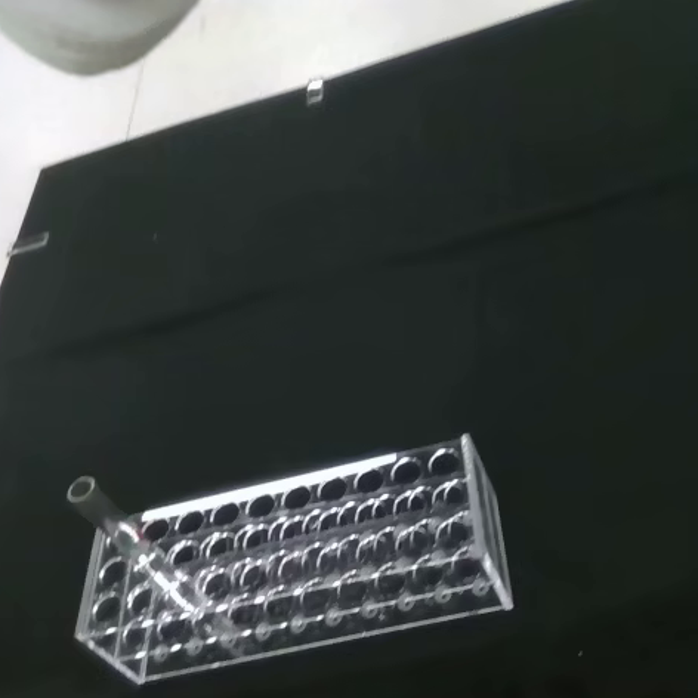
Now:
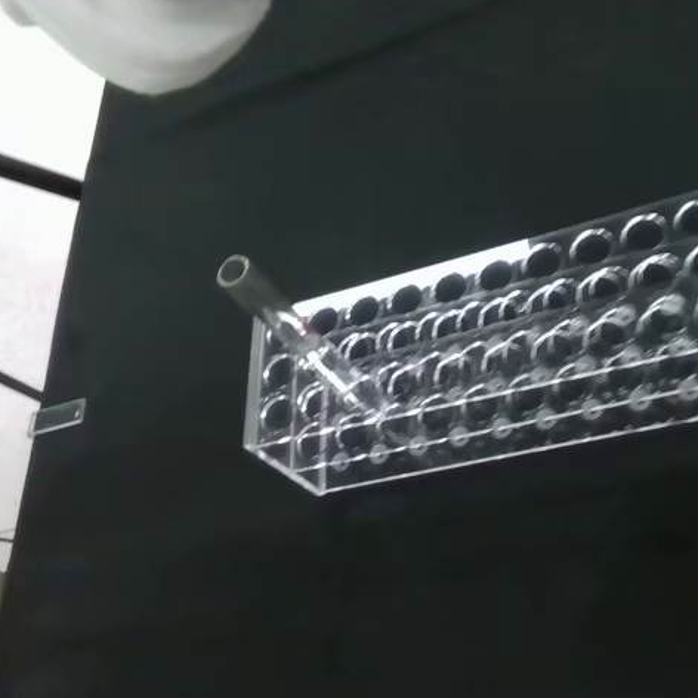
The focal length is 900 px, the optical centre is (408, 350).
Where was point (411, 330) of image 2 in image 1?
[229, 540]
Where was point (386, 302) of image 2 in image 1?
[209, 516]
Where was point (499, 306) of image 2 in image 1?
[300, 523]
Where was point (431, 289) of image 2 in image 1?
[246, 506]
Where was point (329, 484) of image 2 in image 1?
[148, 672]
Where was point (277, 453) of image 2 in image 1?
[104, 643]
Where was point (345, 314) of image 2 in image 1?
[174, 525]
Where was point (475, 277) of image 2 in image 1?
[281, 498]
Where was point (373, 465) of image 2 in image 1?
[189, 655]
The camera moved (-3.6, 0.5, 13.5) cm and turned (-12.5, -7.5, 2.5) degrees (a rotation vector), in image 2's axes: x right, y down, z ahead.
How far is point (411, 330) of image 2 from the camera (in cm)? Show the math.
Match in image 1: (229, 540)
Lens distortion: small
With the camera's turn undone = (229, 540) rotated by (12.5, 7.5, -2.5) degrees = (356, 344)
Shift in x = 356 - 411 = -55 px
Pixels from centre = 356 - 408 = -52 px
Depth = (focal length · move right - pixels from centre · move ahead) / shift = (900 · (-3.6) - (-52) · 13.5) / (-55) = (-3240 - (-702)) / (-55) = -2538 / (-55) = 46.1 cm
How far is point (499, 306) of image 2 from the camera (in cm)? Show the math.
Match in image 1: (300, 523)
Lens distortion: small
With the camera's turn undone = (300, 523) rotated by (12.5, 7.5, -2.5) degrees = (423, 326)
Shift in x = 423 - 499 = -76 px
Pixels from centre = 423 - 408 = 15 px
Depth = (focal length · move right - pixels from centre · move ahead) / shift = (900 · (-3.6) - 15 · 13.5) / (-76) = (-3240 - 202.5) / (-76) = -3442.5 / (-76) = 45.3 cm
